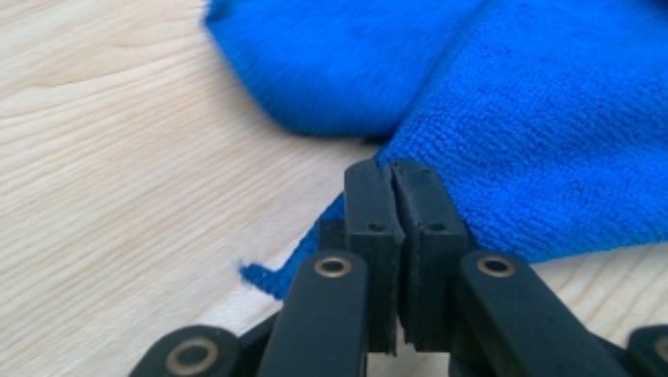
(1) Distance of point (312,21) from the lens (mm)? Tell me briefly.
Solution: About 152 millimeters.
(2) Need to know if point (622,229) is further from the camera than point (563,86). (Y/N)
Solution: N
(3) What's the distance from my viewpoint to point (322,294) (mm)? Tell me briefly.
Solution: 66 millimeters, roughly.
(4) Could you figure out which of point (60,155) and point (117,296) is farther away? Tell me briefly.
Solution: It would be point (60,155).
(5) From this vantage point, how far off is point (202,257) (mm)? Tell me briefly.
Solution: Estimated at 121 millimeters.
